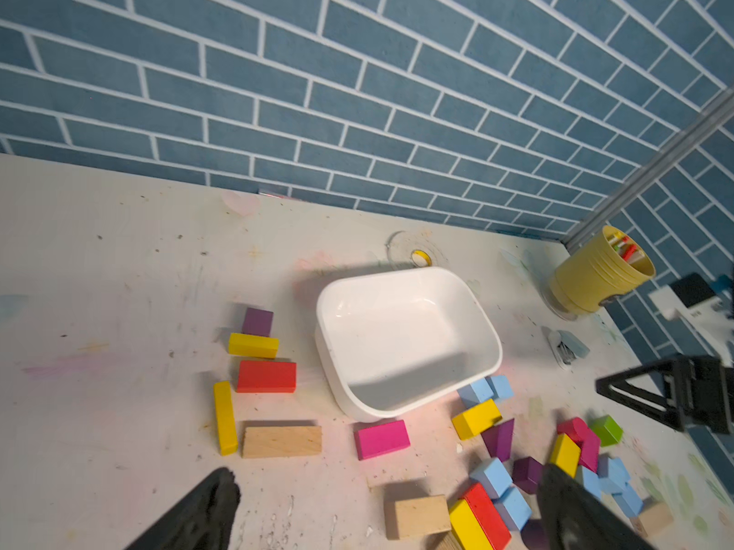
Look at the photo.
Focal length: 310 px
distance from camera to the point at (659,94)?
21.7 inches
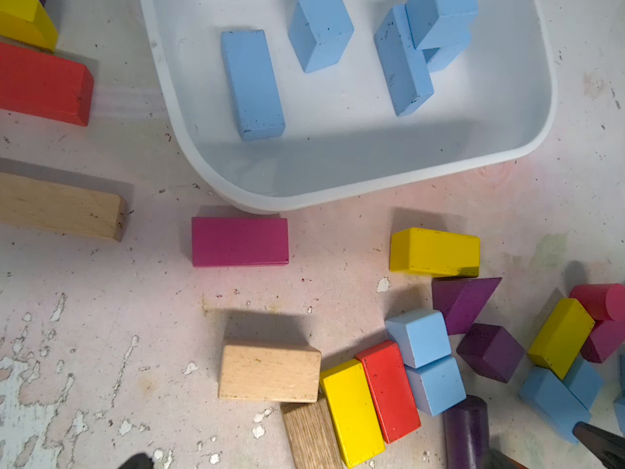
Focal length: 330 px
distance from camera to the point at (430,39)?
9.2 inches
